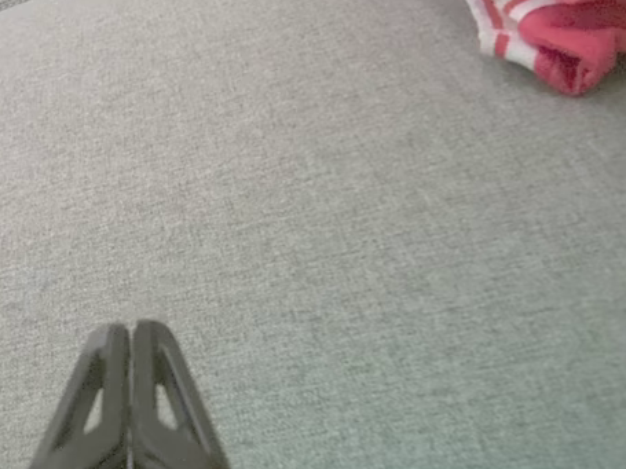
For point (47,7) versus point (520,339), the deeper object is point (47,7).
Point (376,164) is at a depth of 224 mm.
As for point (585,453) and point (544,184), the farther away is point (544,184).
